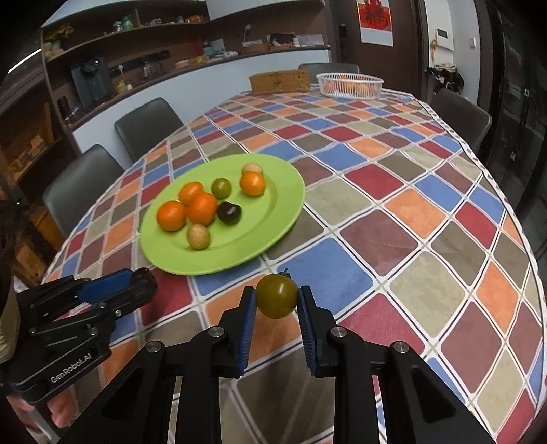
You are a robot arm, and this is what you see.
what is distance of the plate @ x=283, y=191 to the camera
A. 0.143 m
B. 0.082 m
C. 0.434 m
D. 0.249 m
D.
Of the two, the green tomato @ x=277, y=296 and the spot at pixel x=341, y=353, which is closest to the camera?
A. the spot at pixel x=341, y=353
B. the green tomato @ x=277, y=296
A.
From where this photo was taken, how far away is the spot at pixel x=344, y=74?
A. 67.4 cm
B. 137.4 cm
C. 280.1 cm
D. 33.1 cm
A.
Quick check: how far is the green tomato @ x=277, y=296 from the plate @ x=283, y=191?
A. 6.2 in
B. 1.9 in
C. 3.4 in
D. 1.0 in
A.
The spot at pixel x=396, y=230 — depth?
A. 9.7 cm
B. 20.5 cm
B.
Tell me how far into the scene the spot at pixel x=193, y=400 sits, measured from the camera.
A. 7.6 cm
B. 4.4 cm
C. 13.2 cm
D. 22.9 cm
B.
